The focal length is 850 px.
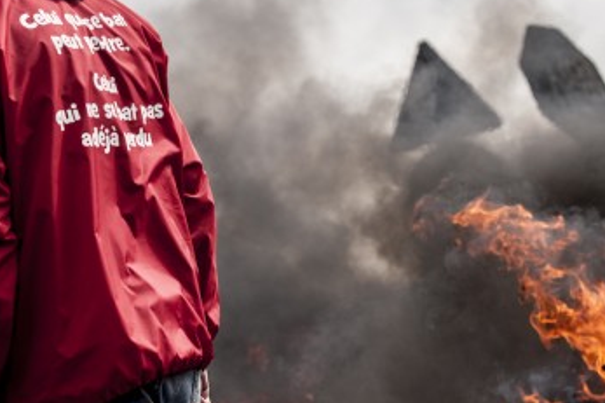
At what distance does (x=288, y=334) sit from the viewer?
1272 centimetres

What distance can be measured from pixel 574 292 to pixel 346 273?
205 inches

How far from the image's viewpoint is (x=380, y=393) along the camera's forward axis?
11255mm

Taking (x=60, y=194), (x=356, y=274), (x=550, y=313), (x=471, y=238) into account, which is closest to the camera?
(x=60, y=194)

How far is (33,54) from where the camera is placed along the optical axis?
203 centimetres

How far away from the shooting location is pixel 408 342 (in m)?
11.8

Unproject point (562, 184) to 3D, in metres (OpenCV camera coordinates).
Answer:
(4.26, -0.28, 13.93)

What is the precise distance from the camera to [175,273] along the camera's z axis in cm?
213

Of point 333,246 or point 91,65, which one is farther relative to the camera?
point 333,246

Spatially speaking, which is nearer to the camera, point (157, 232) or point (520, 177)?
point (157, 232)

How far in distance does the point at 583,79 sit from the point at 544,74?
2.13ft

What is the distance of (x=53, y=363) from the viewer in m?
1.84

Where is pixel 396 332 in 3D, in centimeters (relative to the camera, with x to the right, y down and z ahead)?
(134, 187, 1209)

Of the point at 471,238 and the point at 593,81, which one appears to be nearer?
the point at 471,238

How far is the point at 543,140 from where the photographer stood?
14669 millimetres

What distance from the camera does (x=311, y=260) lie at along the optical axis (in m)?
14.3

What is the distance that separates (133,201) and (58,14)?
530mm

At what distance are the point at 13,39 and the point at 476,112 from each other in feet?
42.3

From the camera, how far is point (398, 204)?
1480cm

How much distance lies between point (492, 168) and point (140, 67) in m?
12.0

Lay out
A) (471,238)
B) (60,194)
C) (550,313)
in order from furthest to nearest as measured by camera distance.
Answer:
(471,238) → (550,313) → (60,194)

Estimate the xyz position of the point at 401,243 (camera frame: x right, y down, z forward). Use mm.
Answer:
(1680, 709, 14337)

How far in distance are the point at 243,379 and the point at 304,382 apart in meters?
0.91
